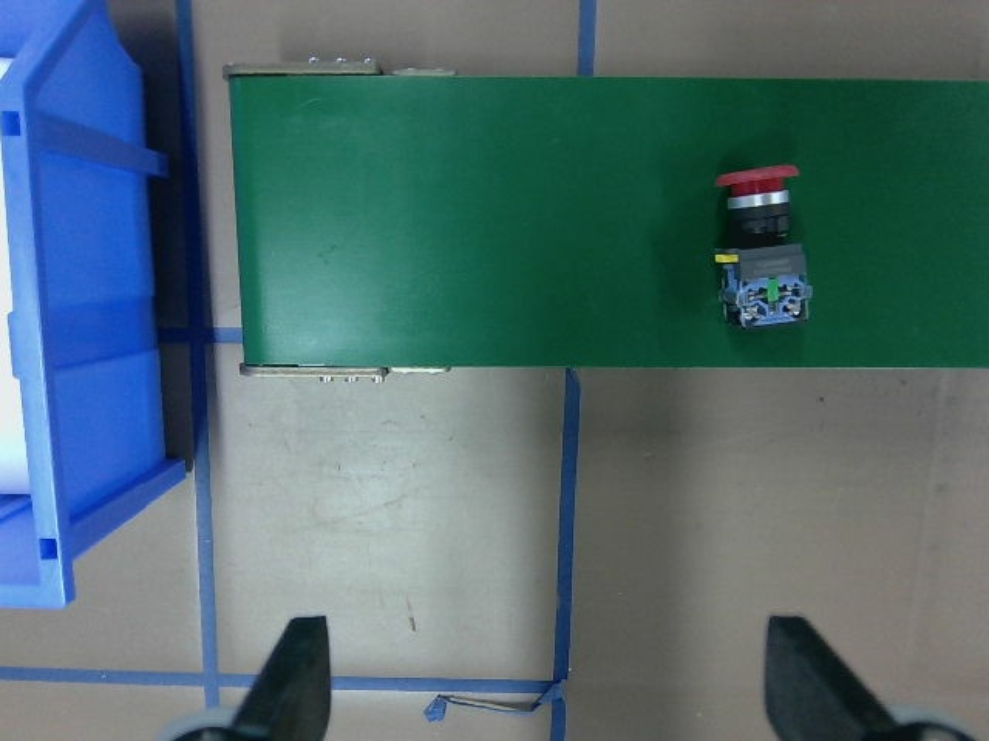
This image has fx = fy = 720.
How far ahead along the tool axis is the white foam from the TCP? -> approximately 0.274 m
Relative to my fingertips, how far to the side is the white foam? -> 0.313 m left
